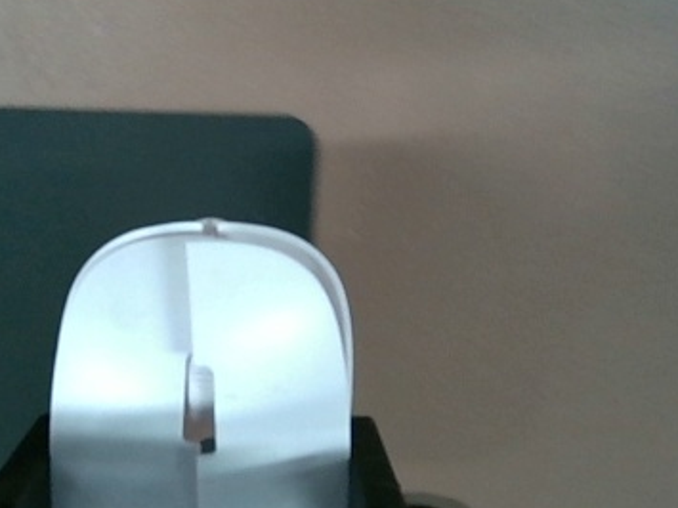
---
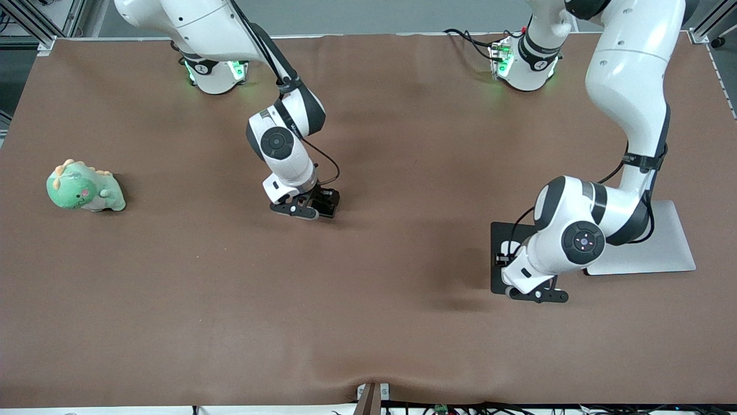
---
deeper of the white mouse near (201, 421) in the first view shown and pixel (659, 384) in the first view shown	pixel (659, 384) in the first view shown
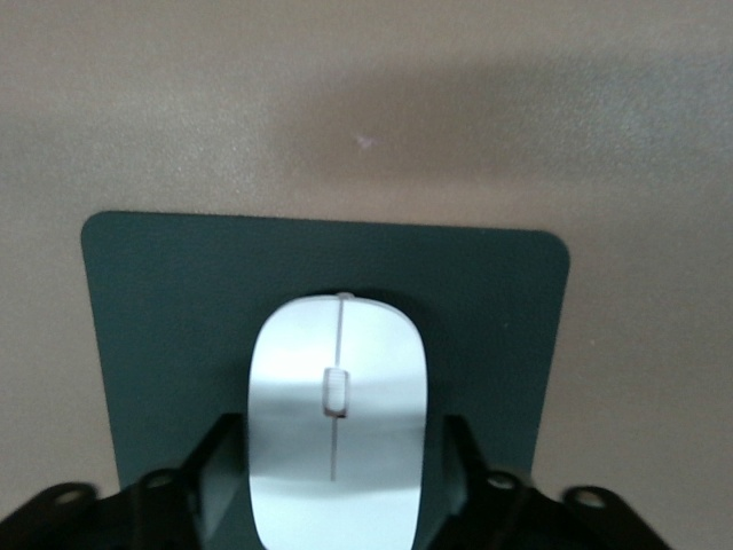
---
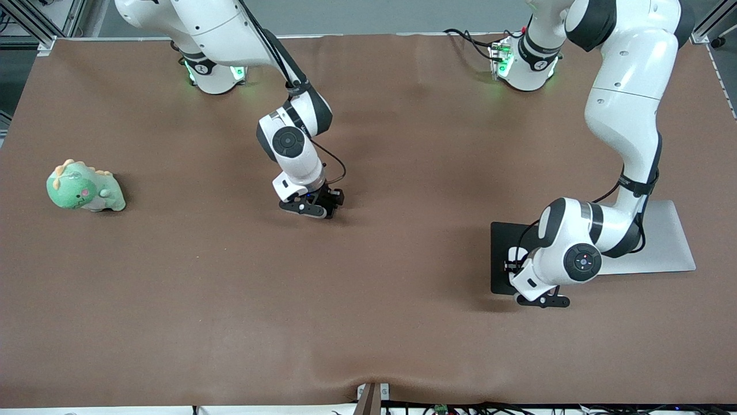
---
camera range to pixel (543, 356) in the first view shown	0.262 m
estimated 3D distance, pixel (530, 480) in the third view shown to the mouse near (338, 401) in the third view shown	0.088 m
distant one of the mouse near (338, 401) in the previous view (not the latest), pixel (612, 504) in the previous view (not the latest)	the mouse near (338, 401) in the previous view (not the latest)
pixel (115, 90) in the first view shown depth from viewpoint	0.221 m
